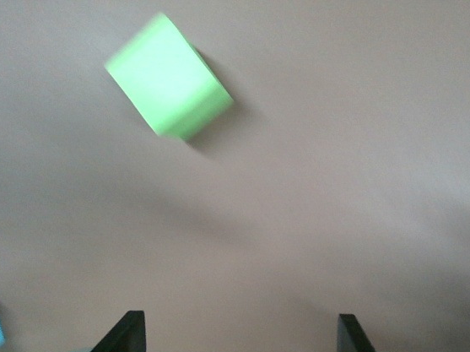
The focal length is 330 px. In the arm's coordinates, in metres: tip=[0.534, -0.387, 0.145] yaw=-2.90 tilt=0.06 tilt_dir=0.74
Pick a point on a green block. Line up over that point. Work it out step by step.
Green block: pixel (159, 71)
Where the gripper would land: (260, 252)
Offset right in the image: about -0.067 m
Offset up in the image: about 0.153 m
Image right, in the arm's axes = (cos(yaw), sin(yaw)) = (cos(-2.90), sin(-2.90)) = (-0.971, -0.239)
Image up, in the arm's axes = (-sin(yaw), cos(yaw)) = (0.239, -0.971)
Move = offset right * image right + offset up * image up = -0.067 * (-0.971, -0.239) + 0.153 * (0.239, -0.971) = (0.102, -0.133) m
Target = tip + move = (0.534, -0.387) + (0.102, -0.133) = (0.636, -0.520) m
Distance to move = sqrt(0.102^2 + (-0.133)^2) = 0.168 m
Lined up already (within 0.02 m)? 0.168 >= 0.02, so no
